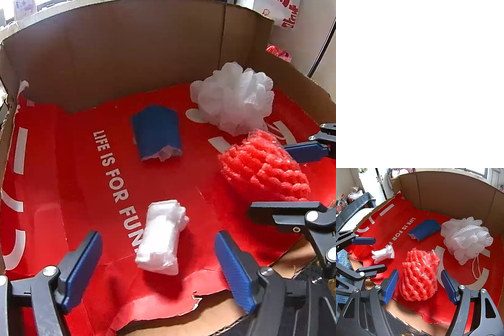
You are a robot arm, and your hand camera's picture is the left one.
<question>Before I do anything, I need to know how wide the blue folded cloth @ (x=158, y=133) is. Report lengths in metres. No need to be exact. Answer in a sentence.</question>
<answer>The width across the blue folded cloth @ (x=158, y=133) works out to 0.05 m.</answer>
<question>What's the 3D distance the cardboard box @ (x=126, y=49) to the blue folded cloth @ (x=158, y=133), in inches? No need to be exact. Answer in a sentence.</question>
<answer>Measured point to point, the cardboard box @ (x=126, y=49) and the blue folded cloth @ (x=158, y=133) are 5 in apart.</answer>
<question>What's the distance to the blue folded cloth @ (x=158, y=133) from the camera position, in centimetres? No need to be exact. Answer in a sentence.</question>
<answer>In camera coordinates, the blue folded cloth @ (x=158, y=133) has a depth of 18 cm.</answer>
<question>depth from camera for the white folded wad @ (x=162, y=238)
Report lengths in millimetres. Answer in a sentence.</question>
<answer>From the viewpoint of this photo, the white folded wad @ (x=162, y=238) is 117 mm away.</answer>
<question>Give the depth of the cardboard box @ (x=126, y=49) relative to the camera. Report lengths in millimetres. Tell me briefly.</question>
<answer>The depth of the cardboard box @ (x=126, y=49) is 183 mm.</answer>
